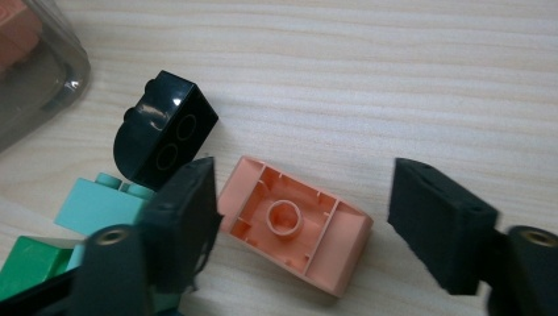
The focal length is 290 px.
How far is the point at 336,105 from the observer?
14.5cm

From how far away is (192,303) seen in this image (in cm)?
12.2

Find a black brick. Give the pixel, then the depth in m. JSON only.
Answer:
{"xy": [163, 124], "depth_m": 0.117}

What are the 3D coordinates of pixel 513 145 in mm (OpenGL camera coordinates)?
(106, 5, -127)

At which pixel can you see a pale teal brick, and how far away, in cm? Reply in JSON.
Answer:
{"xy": [99, 203], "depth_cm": 10.8}

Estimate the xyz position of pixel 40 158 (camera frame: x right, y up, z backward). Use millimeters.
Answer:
(-132, -1, -157)

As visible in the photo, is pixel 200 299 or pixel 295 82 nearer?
pixel 200 299

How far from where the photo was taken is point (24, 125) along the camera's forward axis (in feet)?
0.524

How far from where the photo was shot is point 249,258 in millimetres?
125

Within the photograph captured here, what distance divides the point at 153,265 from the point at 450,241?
0.069 m

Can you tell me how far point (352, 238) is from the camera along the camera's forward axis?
0.109m

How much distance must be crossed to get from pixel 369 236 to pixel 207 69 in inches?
4.84

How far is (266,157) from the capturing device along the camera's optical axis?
0.141 m

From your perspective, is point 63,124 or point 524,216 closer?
point 524,216

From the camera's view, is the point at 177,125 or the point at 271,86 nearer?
the point at 177,125

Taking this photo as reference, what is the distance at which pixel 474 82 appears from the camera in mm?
140

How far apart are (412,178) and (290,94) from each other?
85mm

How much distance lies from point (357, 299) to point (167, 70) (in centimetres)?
15.4

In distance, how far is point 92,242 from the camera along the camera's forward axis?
60 mm

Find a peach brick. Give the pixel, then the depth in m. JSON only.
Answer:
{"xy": [296, 228], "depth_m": 0.111}
